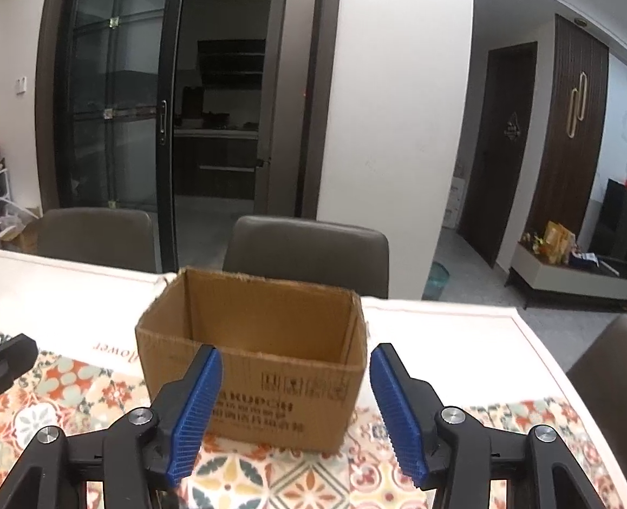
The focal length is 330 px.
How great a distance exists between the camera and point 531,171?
7.232 ft

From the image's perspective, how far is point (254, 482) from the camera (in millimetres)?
303

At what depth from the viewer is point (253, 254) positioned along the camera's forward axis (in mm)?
748

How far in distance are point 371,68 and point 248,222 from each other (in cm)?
91.6

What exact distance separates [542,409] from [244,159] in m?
3.289

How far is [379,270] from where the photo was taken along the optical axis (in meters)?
0.748

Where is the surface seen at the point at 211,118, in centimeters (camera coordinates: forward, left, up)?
(336.4, 110.6, 151.4)

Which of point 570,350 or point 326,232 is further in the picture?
point 570,350

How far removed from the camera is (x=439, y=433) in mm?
64

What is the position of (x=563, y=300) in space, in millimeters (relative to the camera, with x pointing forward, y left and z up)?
(2116, -2024, -350)

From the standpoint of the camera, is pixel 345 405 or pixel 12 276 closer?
pixel 345 405

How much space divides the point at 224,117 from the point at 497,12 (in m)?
3.091

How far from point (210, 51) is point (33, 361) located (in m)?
3.724

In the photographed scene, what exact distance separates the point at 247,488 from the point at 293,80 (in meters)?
1.549

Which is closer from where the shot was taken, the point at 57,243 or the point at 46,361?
the point at 46,361

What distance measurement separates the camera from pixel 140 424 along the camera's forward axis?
65 mm

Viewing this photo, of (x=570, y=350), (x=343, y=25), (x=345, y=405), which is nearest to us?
(x=345, y=405)

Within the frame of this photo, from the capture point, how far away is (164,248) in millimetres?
1666

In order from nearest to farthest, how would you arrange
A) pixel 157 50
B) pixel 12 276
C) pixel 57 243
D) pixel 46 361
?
1. pixel 46 361
2. pixel 12 276
3. pixel 57 243
4. pixel 157 50

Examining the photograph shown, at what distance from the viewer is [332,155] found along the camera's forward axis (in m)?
1.369

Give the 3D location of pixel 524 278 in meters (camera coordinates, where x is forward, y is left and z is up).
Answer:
(2.213, -1.637, -0.176)

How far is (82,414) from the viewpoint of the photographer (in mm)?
326

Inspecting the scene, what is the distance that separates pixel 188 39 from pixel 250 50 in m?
0.707
